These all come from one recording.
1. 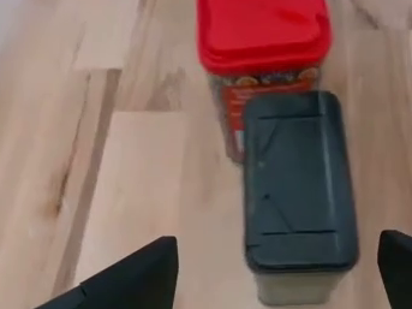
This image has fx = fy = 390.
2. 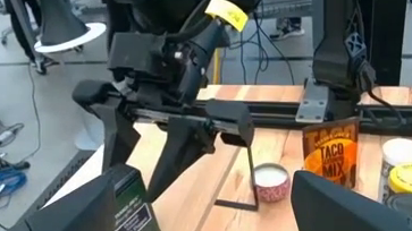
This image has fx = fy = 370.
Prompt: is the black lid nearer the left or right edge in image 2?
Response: right

